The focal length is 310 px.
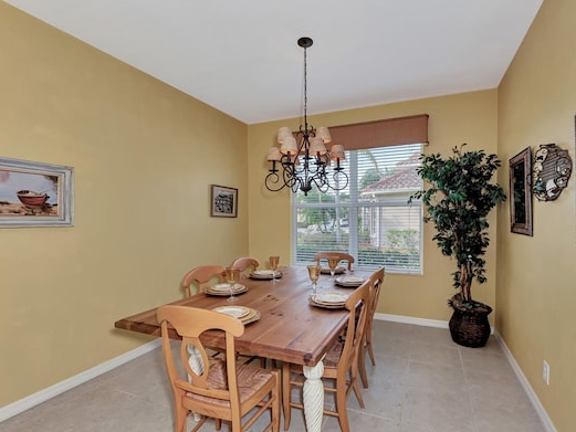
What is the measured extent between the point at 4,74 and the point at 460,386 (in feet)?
13.1

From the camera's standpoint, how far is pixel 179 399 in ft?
5.41

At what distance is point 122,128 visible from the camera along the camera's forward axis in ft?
9.79

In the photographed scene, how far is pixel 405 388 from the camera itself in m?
2.33

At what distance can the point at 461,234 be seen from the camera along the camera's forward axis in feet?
9.93

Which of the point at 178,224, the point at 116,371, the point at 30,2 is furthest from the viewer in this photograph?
the point at 178,224

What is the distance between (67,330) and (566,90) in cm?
382

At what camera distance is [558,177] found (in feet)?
5.44

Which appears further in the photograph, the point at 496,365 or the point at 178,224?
the point at 178,224

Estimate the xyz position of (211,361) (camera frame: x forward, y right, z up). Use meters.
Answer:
(2.02, -0.48, -0.93)

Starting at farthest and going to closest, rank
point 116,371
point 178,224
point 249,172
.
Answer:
1. point 249,172
2. point 178,224
3. point 116,371

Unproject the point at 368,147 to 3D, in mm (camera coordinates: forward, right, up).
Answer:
(3840, 1044, 878)

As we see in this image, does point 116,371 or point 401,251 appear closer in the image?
point 116,371

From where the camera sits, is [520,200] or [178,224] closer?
[520,200]

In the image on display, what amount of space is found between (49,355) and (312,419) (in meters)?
2.08

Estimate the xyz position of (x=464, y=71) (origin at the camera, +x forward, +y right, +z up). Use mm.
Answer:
(2904, 1771, 1446)

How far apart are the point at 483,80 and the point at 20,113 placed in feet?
13.4

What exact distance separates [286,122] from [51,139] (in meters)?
2.75

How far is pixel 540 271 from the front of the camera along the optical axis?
2.02m

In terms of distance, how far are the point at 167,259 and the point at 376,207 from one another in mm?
2579

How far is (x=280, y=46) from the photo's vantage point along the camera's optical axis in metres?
2.61

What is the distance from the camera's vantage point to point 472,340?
293 cm

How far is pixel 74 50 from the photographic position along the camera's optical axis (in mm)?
2620
